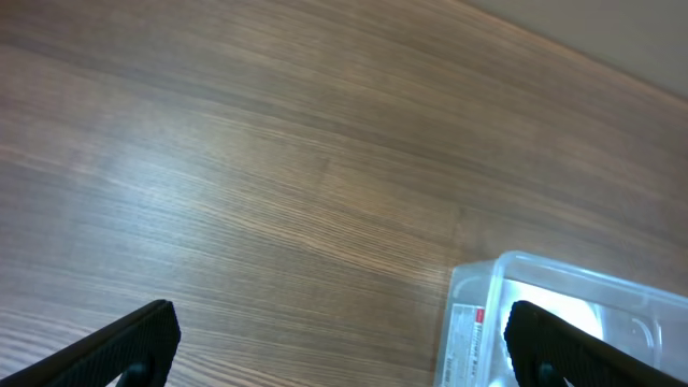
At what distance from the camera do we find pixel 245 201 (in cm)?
35.3

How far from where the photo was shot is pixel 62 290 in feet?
1.00

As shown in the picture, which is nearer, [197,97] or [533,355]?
[533,355]

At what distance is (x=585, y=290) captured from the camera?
41.2 cm

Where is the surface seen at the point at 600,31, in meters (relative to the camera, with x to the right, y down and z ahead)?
(0.343, -0.219, 0.463)

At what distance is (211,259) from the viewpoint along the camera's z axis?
335 mm

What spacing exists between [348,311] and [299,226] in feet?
0.33

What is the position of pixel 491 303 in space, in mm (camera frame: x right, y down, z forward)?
(122, 90, 288)

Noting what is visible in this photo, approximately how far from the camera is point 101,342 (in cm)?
6.8

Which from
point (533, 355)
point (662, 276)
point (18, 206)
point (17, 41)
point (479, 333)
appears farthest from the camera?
point (662, 276)

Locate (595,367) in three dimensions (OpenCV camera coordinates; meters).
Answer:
(0.046, 0.032, 0.063)

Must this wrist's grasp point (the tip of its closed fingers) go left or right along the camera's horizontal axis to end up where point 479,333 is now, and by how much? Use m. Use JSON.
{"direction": "right", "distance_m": 0.113}

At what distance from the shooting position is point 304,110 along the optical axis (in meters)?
0.39

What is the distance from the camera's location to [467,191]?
0.41 meters

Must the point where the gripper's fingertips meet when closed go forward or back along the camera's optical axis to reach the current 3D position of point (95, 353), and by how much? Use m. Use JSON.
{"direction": "back", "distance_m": 0.030}

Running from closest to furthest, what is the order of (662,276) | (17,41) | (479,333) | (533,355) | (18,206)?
(533,355), (479,333), (18,206), (17,41), (662,276)

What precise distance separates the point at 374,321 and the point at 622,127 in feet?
1.45

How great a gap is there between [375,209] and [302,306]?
12.7cm

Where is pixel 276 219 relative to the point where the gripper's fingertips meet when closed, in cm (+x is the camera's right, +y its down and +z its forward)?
(-6.8, -0.8, 26.1)

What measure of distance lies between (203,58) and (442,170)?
0.29 m

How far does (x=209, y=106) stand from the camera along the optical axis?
1.201 ft

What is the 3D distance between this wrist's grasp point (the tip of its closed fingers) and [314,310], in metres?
0.26

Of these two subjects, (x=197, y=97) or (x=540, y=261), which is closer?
(x=540, y=261)

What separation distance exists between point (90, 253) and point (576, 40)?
642 mm

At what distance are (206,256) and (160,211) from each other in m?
0.06

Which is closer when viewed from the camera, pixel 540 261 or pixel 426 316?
pixel 540 261

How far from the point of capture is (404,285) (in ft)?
1.22
